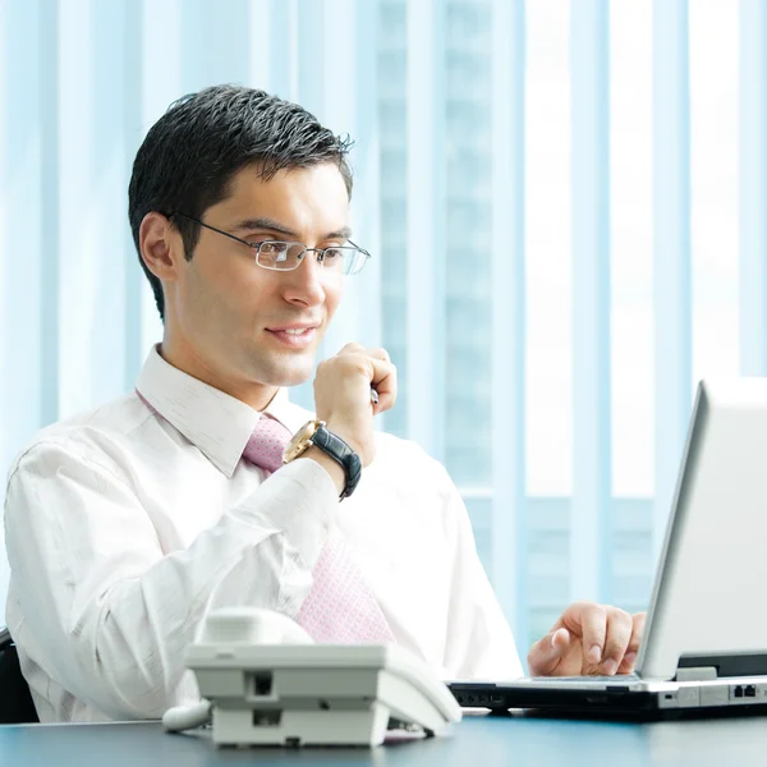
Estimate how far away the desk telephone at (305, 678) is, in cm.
166.3
